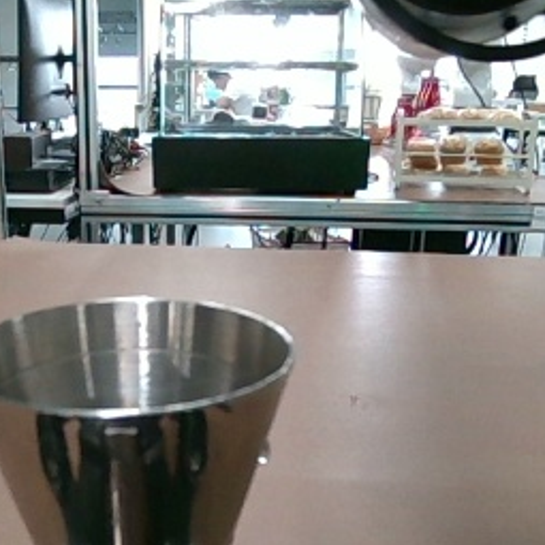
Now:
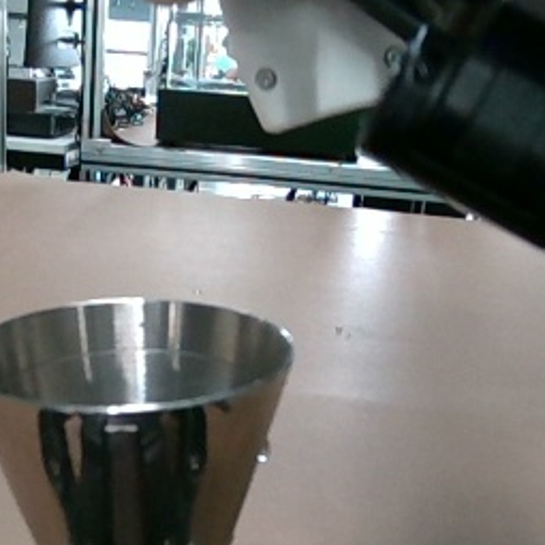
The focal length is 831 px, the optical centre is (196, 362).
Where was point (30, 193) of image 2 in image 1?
[35, 261]
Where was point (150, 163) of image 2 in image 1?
[149, 211]
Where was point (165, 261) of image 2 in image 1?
hidden
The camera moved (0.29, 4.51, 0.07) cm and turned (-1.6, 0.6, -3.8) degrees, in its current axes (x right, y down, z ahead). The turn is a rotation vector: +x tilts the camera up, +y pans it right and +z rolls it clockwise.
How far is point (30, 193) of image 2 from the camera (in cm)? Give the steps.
Match in image 1: (35, 261)
Lens distortion: small
Without the rotation = (35, 261) rotated by (1.6, -0.6, 3.8) degrees = (33, 226)
Parallax in y = 226 - 193 = 33 px
Pixels from centre = 226 - 362 = -136 px
Depth = (focal length · move down - pixels from centre · move ahead) / parallax = (831 · 4.51 - (-136) · 0.07) / 33 = (3747.81 - (-9.52)) / 33 = 3757.33 / 33 = 113.9 cm
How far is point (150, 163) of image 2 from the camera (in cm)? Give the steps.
Match in image 1: (149, 211)
Lens distortion: small
Without the rotation = (149, 211) rotated by (1.6, -0.6, 3.8) degrees = (151, 184)
Parallax in y = 184 - 163 = 21 px
Pixels from centre = 184 - 362 = -178 px
Depth = (focal length · move down - pixels from centre · move ahead) / parallax = (831 · 4.51 - (-178) · 0.07) / 21 = (3747.81 - (-12.46)) / 21 = 3760.27 / 21 = 179.1 cm
